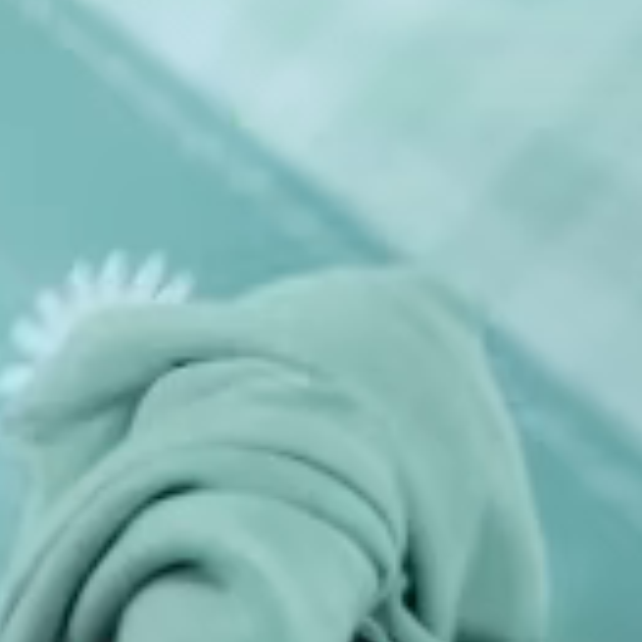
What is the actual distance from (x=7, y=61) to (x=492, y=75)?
0.885ft

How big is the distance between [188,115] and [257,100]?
36mm

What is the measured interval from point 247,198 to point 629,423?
0.203 metres

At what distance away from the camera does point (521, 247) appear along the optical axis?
0.472m

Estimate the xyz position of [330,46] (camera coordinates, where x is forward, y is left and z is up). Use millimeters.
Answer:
(543, -4, 128)

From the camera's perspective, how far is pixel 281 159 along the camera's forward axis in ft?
1.740

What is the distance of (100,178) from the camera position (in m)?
0.565

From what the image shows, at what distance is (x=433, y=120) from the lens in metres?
0.509

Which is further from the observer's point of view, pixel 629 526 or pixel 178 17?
pixel 178 17

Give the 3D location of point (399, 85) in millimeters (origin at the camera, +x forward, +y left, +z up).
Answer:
(521, -35, 105)

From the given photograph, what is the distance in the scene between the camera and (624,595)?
1.357 ft

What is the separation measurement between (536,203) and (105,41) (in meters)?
0.251

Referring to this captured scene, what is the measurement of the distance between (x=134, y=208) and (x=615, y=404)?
24.9 cm

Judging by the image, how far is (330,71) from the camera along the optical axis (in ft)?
1.768

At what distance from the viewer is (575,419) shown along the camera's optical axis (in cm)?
44.1

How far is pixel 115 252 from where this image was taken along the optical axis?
0.548 metres

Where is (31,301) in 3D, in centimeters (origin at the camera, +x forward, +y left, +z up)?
(55.7, 14.5, 1.0)

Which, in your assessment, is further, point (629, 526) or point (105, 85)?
point (105, 85)

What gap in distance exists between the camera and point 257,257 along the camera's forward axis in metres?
0.517

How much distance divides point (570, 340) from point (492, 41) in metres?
0.145
